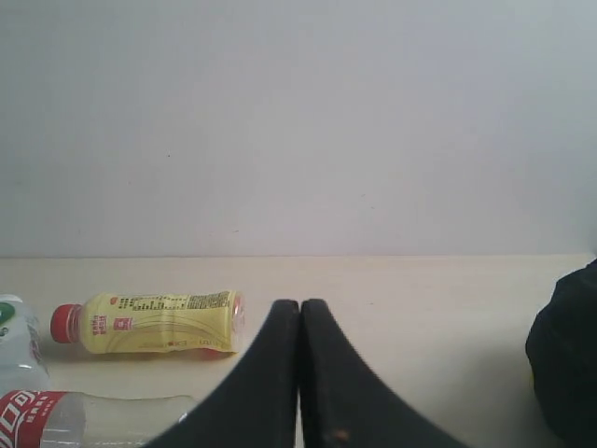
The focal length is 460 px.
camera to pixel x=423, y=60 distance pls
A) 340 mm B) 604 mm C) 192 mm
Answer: B) 604 mm
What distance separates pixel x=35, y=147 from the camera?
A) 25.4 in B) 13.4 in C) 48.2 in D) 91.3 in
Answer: A) 25.4 in
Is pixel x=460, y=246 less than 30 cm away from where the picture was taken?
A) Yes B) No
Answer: B) No
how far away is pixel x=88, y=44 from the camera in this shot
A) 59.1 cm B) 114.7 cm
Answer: A) 59.1 cm
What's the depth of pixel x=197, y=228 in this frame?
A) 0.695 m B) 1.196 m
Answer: A) 0.695 m
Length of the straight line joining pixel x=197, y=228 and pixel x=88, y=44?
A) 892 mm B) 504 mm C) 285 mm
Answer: C) 285 mm
